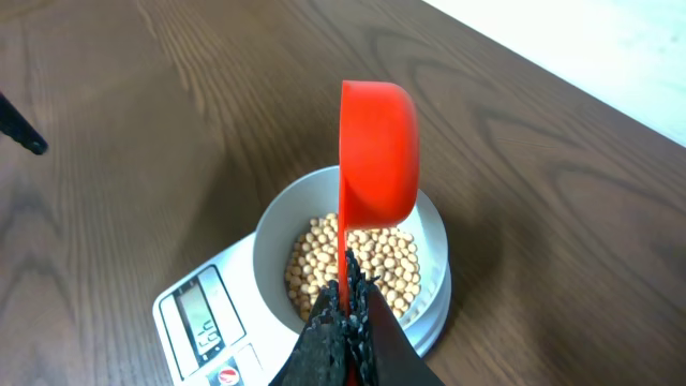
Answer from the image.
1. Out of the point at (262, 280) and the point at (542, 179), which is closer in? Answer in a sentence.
When the point at (262, 280) and the point at (542, 179) are compared by distance to the camera, the closer is the point at (262, 280).
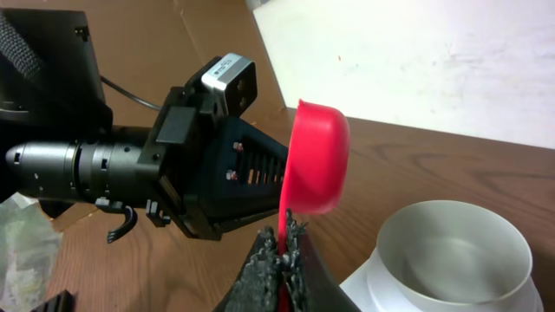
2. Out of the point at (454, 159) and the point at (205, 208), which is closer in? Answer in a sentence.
When the point at (454, 159) and the point at (205, 208) are compared by distance to the camera, the closer is the point at (205, 208).
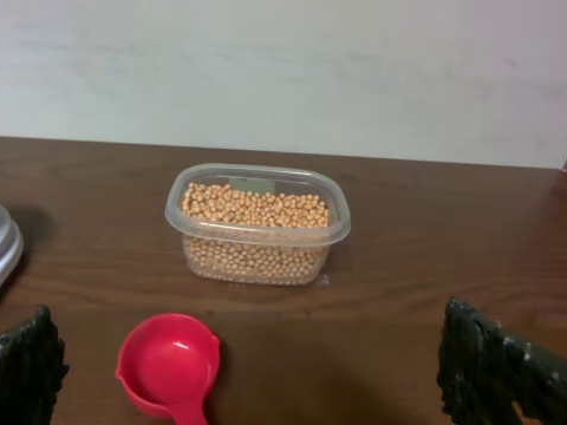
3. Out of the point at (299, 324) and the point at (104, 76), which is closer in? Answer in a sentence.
When the point at (299, 324) and the point at (104, 76) are compared by distance to the camera, the closer is the point at (299, 324).
